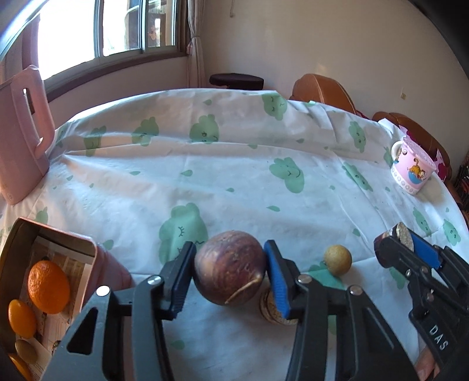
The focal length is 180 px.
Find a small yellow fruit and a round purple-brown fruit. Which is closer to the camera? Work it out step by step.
Small yellow fruit: pixel (338, 259), depth: about 12.0 cm
Round purple-brown fruit: pixel (230, 272), depth: about 8.6 cm
Compare the depths: 8.6 < 12.0
Answer: round purple-brown fruit
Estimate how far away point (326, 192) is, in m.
0.196
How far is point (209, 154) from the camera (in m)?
0.229
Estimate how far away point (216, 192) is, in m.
0.184
